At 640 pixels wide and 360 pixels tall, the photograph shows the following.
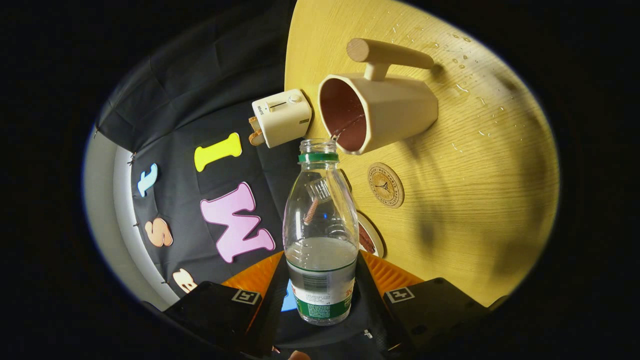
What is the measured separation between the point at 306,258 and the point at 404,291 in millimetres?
69

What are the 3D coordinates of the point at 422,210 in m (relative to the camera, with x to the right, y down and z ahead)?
(0.148, 0.043, 0.218)

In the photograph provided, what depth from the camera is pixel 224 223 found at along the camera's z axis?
601 millimetres

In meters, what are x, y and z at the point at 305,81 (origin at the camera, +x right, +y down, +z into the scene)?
(-0.056, -0.335, 0.366)

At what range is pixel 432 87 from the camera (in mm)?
113

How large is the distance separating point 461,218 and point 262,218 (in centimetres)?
64.7

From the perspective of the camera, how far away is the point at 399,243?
30.4cm

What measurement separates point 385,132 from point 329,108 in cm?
7.3

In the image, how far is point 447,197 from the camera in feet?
0.550

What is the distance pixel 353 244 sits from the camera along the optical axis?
0.113 meters

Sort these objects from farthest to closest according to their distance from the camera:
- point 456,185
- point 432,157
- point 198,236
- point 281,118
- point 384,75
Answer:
point 198,236, point 281,118, point 432,157, point 456,185, point 384,75

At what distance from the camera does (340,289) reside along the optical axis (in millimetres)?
105

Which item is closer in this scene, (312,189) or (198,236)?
(312,189)

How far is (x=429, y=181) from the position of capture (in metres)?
0.187

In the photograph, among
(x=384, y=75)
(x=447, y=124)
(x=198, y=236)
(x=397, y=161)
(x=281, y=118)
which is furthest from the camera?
(x=198, y=236)

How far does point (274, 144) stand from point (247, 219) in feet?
1.204

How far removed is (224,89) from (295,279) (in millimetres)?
1041

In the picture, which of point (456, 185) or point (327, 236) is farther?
point (456, 185)

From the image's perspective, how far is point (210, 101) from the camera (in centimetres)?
65.4

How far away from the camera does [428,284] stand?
6.4 cm

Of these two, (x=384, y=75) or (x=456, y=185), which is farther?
(x=456, y=185)

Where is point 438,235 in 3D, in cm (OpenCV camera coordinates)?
(17.4, 8.7, 19.8)

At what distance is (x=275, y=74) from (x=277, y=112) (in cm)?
62.3
